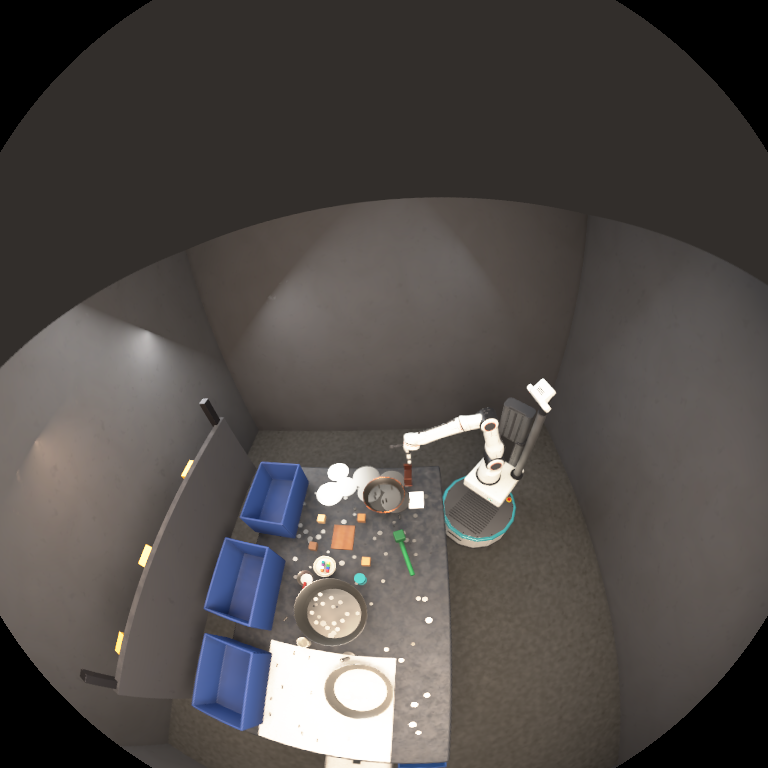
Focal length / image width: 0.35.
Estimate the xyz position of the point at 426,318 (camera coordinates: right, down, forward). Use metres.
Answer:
(0.363, -0.559, 2.242)

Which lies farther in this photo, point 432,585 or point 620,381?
point 620,381

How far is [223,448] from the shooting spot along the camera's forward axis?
1489mm

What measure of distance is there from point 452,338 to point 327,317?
1.121m

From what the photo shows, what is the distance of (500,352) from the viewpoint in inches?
94.38

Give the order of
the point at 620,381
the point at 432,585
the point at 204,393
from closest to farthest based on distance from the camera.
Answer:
the point at 432,585, the point at 620,381, the point at 204,393

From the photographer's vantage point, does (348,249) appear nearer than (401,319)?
Yes

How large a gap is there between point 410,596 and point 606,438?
6.223 feet

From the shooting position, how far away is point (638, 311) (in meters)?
1.215

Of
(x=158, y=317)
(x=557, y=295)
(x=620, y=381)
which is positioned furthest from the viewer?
(x=557, y=295)

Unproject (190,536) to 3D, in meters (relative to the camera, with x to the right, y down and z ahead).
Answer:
(-1.051, 0.828, 1.037)

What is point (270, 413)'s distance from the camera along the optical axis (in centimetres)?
303.8

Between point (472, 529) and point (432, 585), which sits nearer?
point (432, 585)

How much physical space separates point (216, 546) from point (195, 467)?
529 millimetres

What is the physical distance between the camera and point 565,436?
7.703 feet

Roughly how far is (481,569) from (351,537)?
1.178m

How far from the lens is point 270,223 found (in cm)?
176.4

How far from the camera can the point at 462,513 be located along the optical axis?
191.0cm

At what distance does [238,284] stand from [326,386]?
1344 mm

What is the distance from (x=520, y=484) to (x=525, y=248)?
7.036ft

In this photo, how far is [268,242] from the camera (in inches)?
73.31

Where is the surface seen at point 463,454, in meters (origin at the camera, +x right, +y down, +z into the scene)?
(0.833, 0.739, 2.687)

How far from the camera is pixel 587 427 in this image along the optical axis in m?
1.953
